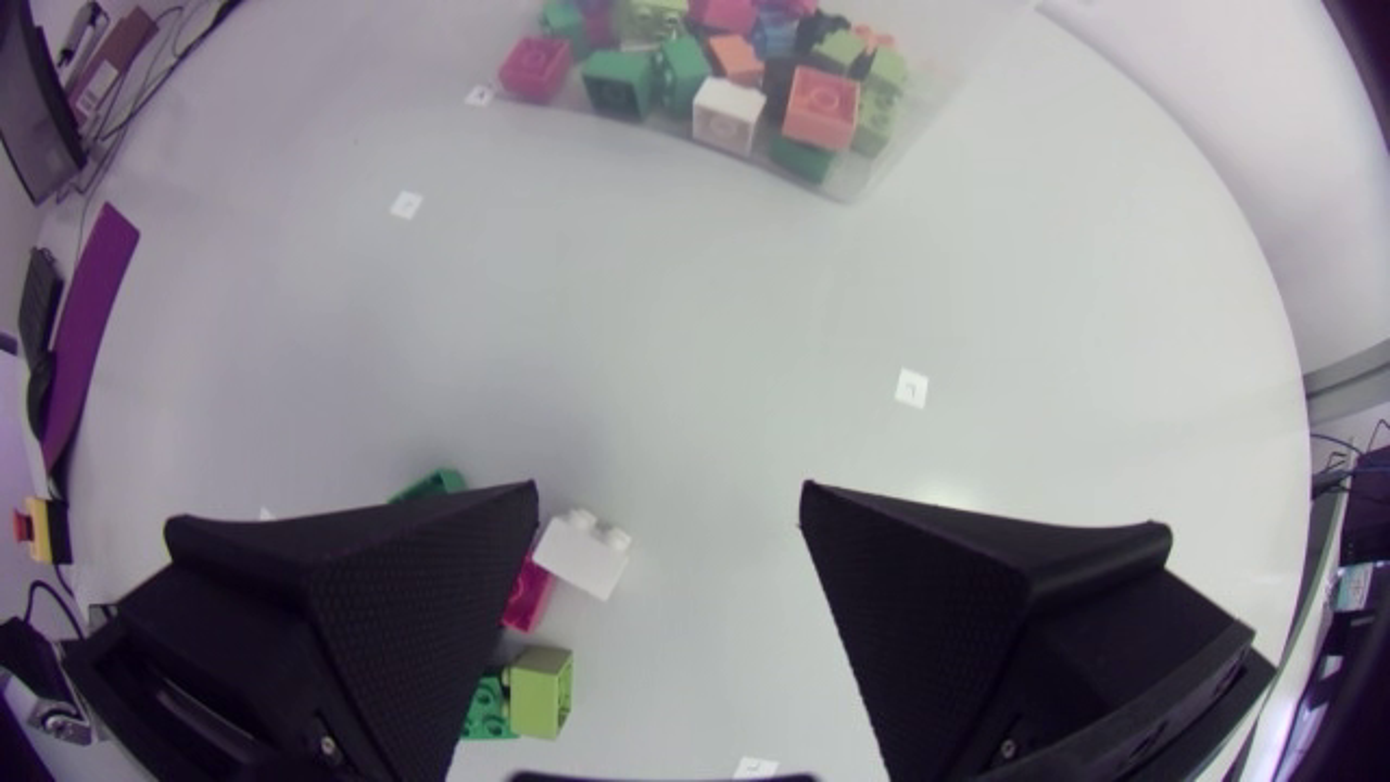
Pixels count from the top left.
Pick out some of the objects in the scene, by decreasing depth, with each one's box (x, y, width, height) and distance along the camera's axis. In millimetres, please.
pink toy brick: [500, 37, 73, 65]; 215 mm
lime green toy brick: [769, 135, 67, 50]; 214 mm
lime green toy brick: [582, 50, 74, 69]; 211 mm
white toy brick: [693, 78, 74, 78]; 206 mm
lime green toy brick: [389, 467, 78, 37]; 183 mm
lime green toy brick: [654, 37, 58, 80]; 182 mm
pink toy brick: [502, 556, 52, 76]; 177 mm
pink toy brick: [782, 67, 78, 83]; 177 mm
lime green toy brick: [541, 0, 50, 61]; 173 mm
white toy brick: [532, 510, 100, 92]; 168 mm
clear plastic bin: [497, 0, 541, 200]; 168 mm
lime green toy brick: [851, 91, 46, 65]; 166 mm
pink toy brick: [708, 35, 56, 52]; 166 mm
lime green toy brick: [463, 671, 56, 70]; 161 mm
lime green toy brick: [504, 647, 69, 92]; 155 mm
lime green toy brick: [810, 30, 54, 46]; 141 mm

